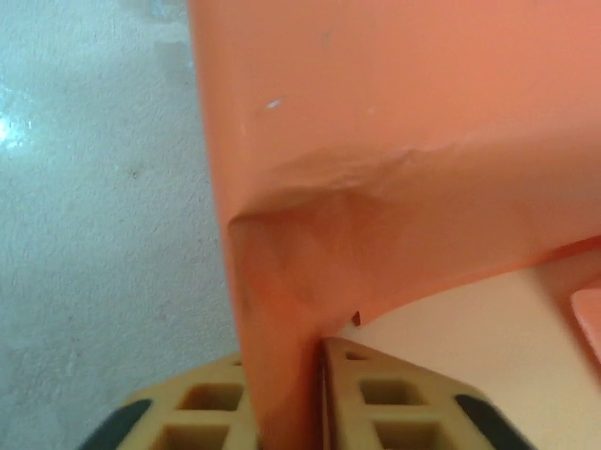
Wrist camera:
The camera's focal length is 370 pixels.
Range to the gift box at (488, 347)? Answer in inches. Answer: About 4.3 inches
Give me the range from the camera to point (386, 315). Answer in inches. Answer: About 4.4 inches
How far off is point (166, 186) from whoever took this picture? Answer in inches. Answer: About 4.8 inches
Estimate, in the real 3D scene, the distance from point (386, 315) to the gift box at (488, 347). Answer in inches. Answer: About 1.3 inches
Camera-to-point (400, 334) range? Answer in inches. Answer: About 4.3 inches
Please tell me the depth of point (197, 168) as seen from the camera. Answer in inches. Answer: About 4.8 inches
